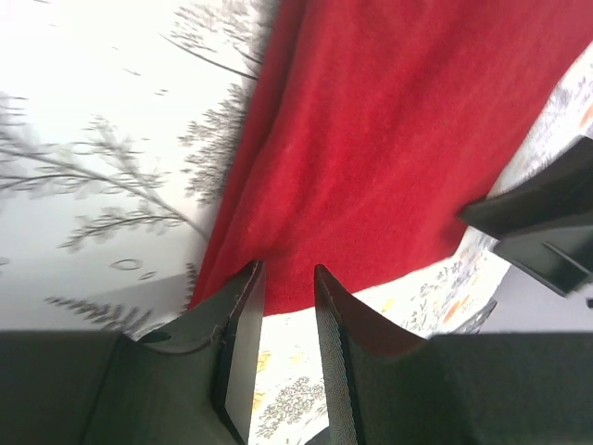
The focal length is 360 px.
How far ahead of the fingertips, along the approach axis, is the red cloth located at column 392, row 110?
2.2 inches.
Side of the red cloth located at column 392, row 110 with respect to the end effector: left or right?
Right.
